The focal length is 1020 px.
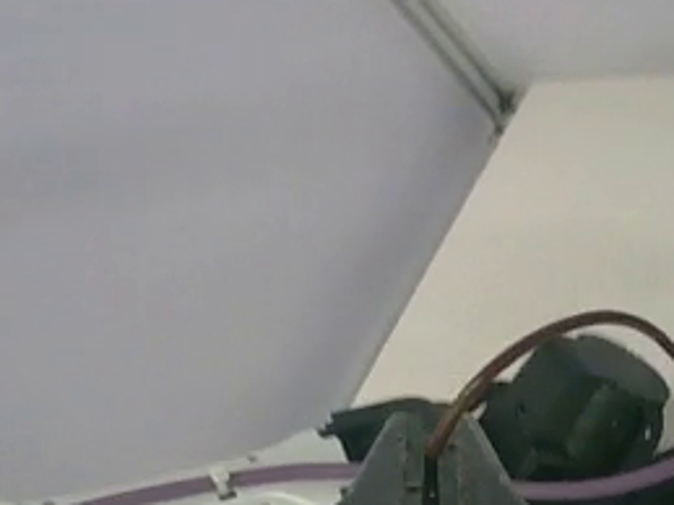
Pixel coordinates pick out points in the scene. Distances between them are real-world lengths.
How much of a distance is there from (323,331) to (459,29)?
1.159 feet

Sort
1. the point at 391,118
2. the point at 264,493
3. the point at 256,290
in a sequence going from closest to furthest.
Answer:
the point at 264,493 → the point at 256,290 → the point at 391,118

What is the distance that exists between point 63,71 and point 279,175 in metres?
0.23

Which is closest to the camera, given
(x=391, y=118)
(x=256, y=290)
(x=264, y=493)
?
(x=264, y=493)

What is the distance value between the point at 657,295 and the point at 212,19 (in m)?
0.47

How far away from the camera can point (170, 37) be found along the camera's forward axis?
0.93 metres

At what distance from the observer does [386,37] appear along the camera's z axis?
1071 mm

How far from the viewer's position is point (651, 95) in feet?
3.15

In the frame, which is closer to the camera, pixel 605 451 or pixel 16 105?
pixel 605 451

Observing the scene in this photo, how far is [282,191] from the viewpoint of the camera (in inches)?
39.80

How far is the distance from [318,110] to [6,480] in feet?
1.47

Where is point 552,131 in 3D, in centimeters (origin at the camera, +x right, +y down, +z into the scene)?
(22.1, -12.3, 102.8)

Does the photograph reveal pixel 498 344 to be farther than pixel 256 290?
No

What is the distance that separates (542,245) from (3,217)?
0.47m

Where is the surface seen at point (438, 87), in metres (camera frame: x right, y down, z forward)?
(0.113, -0.180, 1.119)

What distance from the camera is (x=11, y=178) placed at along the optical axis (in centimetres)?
85.6

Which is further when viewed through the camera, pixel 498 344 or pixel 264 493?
pixel 498 344

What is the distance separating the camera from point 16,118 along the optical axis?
0.85 m

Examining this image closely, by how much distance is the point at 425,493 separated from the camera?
4.23 inches

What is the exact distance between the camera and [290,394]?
103.8 centimetres

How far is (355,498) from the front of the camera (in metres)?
0.10

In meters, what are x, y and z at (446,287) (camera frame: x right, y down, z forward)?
(0.109, 0.035, 0.997)

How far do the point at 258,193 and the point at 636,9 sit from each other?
39.2 centimetres
